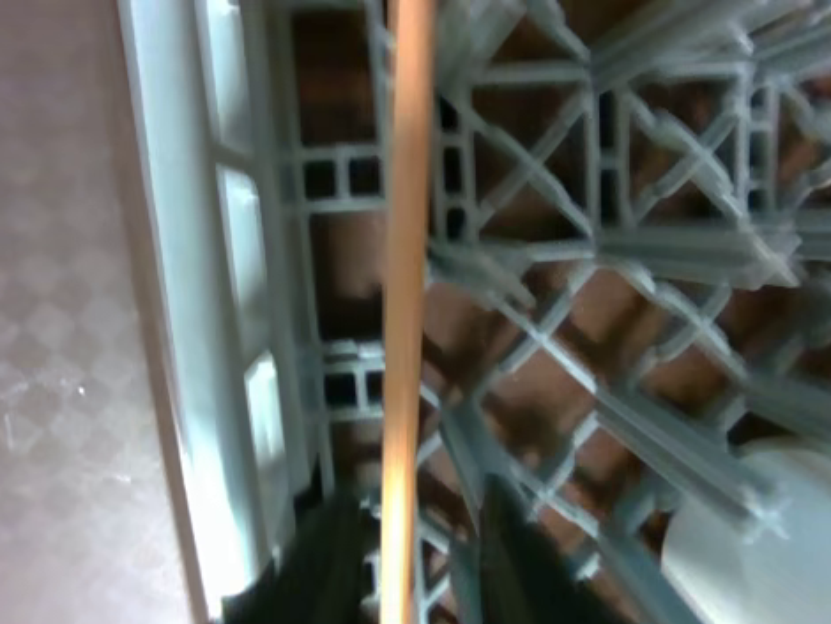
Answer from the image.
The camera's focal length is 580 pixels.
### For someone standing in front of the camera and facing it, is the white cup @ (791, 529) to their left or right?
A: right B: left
B

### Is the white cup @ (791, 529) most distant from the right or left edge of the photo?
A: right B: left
B

